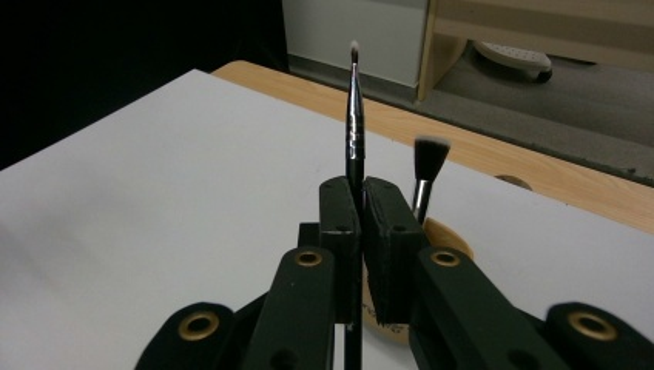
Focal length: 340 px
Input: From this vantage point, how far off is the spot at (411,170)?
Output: 39.1cm.
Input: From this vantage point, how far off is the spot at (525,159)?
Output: 41.8cm.
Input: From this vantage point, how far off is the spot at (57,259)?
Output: 33.4cm.
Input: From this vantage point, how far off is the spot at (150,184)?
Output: 40.3cm.
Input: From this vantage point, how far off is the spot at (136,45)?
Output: 111.3cm.
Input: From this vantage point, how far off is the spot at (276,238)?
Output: 33.6cm.
